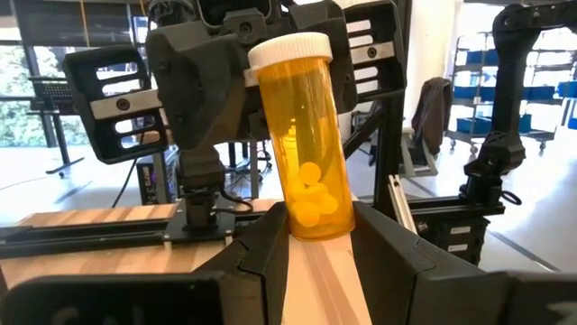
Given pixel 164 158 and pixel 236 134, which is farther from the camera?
pixel 164 158

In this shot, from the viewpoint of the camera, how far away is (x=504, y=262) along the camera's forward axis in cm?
187.8

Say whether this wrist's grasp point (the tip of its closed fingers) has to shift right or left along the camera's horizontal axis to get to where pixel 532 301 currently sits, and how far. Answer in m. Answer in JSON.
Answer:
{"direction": "right", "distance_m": 0.019}

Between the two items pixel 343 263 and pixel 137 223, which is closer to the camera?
pixel 343 263

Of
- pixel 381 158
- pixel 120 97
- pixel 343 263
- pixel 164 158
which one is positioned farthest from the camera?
pixel 164 158

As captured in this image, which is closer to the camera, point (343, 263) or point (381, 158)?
point (343, 263)

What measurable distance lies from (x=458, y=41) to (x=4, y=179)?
18.516ft

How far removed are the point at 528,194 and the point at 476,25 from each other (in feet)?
7.524

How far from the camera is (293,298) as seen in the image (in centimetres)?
39.8

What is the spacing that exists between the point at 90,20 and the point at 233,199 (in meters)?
4.189

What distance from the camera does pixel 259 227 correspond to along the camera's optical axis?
0.084 m

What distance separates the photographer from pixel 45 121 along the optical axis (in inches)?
146.83

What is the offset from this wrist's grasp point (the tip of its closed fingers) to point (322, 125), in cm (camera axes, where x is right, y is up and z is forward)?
(0.0, 3.2, -1.4)

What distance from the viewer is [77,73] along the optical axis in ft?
0.473

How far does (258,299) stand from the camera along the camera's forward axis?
2.22 inches

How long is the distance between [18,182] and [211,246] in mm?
3713

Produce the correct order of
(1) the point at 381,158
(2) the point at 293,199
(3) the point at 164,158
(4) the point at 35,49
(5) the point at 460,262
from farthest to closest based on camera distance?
1. (4) the point at 35,49
2. (3) the point at 164,158
3. (1) the point at 381,158
4. (2) the point at 293,199
5. (5) the point at 460,262

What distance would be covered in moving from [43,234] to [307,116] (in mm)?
660

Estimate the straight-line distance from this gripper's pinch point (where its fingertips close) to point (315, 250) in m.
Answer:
0.423

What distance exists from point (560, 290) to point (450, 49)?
4625mm

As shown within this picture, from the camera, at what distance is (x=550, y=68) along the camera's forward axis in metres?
4.150

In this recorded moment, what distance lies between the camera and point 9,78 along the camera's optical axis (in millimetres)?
3595

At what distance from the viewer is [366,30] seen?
185mm

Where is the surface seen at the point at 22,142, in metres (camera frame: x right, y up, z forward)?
(-3.508, 0.301, 3.761)

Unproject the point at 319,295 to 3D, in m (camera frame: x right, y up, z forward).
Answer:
(0.039, -0.180, 0.403)

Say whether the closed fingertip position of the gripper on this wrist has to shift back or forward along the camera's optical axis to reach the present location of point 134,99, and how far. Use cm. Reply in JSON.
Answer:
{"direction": "forward", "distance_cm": 4.3}

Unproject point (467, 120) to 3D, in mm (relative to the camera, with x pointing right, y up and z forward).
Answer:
(2493, 634, 4106)
